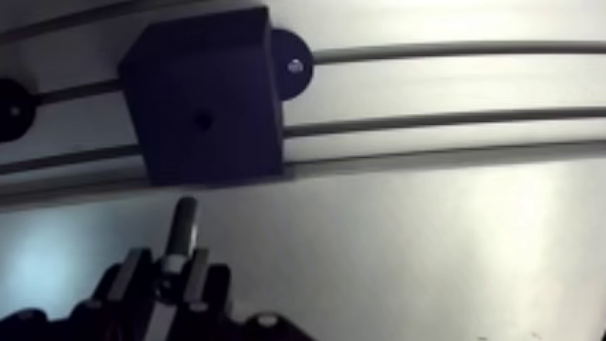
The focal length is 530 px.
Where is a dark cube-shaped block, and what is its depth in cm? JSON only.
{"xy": [195, 66], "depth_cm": 24.7}
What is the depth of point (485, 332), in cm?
44.5
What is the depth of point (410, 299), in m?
0.423
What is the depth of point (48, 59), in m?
0.317
